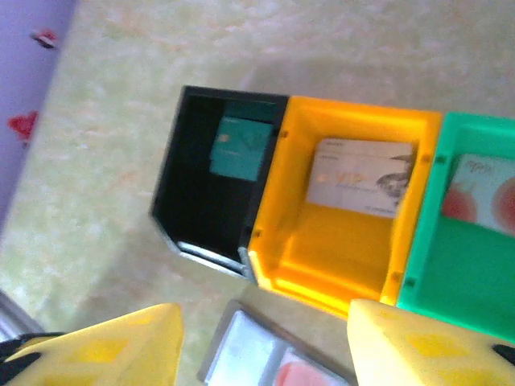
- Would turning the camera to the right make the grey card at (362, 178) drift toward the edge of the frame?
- No
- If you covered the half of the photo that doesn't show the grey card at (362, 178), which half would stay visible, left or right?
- Right
